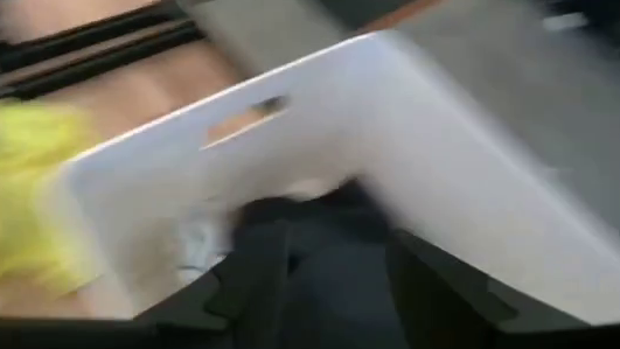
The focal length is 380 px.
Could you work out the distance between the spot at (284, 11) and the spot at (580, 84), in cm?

179.9 centimeters

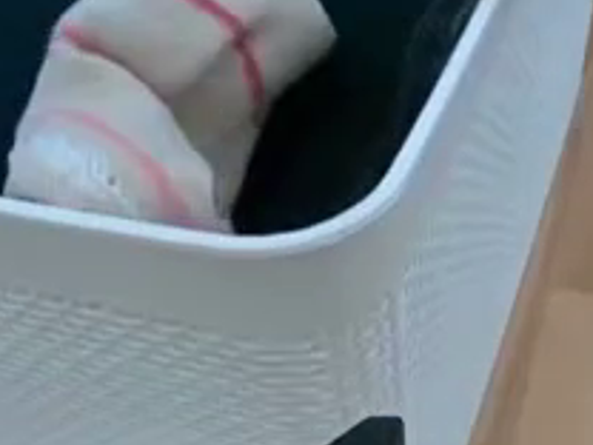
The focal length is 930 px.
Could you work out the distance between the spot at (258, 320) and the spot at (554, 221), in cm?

29.0 centimeters

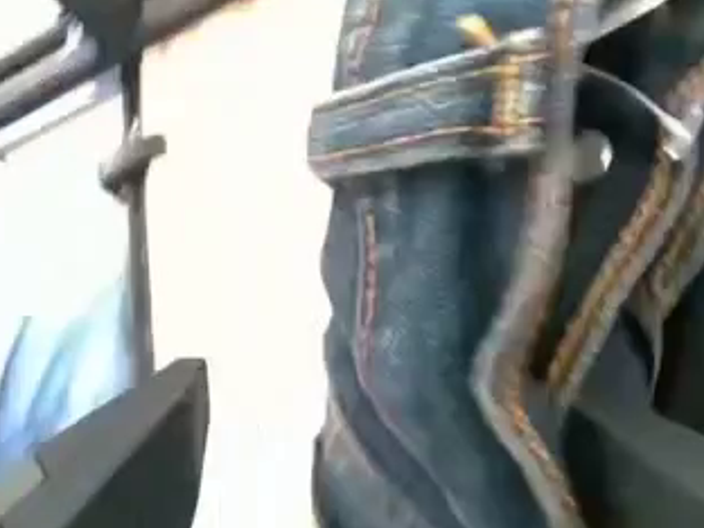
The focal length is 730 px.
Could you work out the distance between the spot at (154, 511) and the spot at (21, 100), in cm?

58.9 centimeters

